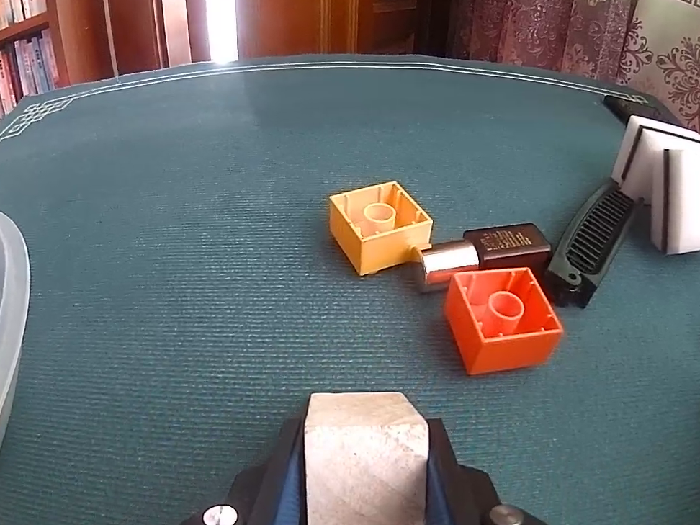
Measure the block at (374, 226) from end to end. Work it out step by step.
Actual size: about 3.8 cm
Edge pixels: (335, 239), (424, 211)
Apparent size = sqrt((424 - 335)^2 + (239 - 211)^2) = 93 px
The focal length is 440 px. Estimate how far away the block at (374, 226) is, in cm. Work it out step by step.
Distance = focal length * actual size / apparent size = 440 * 3.8 / 93 = 18.0 cm
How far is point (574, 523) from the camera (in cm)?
11.1
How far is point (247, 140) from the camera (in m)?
0.256
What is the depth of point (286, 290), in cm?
16.9
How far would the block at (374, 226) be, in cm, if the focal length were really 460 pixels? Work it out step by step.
Distance = focal length * actual size / apparent size = 460 * 3.8 / 93 = 18.8 cm
